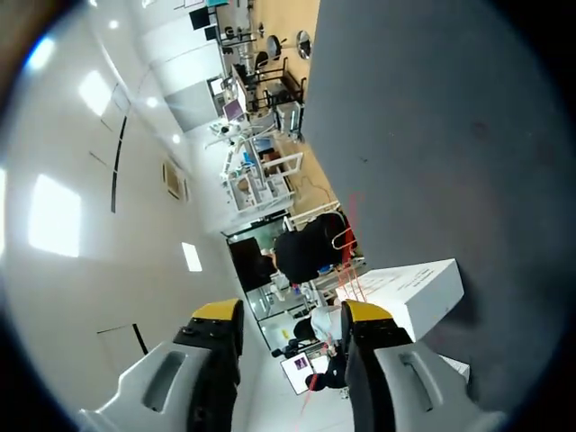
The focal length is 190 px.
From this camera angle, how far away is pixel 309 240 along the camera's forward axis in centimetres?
139.8

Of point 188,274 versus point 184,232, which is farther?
point 184,232

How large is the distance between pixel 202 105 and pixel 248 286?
16.924 feet

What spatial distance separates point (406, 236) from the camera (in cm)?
28.8

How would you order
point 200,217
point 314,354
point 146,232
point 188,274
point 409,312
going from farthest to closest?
point 200,217
point 188,274
point 314,354
point 146,232
point 409,312

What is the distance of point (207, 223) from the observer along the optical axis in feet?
15.475

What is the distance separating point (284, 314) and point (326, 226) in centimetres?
492.1

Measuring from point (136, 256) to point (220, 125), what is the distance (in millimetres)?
2416

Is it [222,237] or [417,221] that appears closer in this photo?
[417,221]

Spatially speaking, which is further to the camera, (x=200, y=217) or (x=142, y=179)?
(x=200, y=217)

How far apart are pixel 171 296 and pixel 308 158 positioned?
9.756 feet

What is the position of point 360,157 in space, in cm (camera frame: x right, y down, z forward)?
(13.3, -12.2, 34.4)

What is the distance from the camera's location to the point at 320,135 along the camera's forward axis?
0.462 metres

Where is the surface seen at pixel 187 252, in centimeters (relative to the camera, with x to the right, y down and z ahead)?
(-209.6, 64.5, 333.5)

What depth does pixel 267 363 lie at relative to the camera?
14.020 feet

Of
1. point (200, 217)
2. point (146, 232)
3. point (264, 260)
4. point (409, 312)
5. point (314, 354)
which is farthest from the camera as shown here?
point (200, 217)

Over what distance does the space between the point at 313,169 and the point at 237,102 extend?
4.970ft

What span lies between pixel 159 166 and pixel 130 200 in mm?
1450

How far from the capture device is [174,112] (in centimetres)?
405.7

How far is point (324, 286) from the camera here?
186.7cm

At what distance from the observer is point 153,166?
2.716 m

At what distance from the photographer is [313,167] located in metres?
2.829

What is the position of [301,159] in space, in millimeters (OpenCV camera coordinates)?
(157, -1049, 3193)
